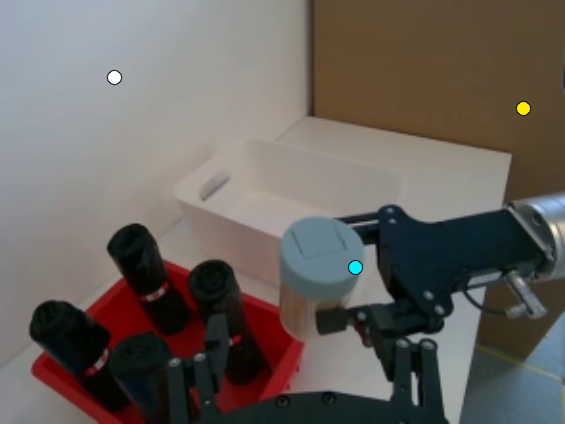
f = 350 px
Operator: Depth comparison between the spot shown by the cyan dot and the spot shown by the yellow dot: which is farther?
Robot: spot shown by the yellow dot
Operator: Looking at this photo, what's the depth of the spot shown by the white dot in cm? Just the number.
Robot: 45.2
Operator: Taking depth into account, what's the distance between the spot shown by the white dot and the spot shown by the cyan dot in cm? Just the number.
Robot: 42.1
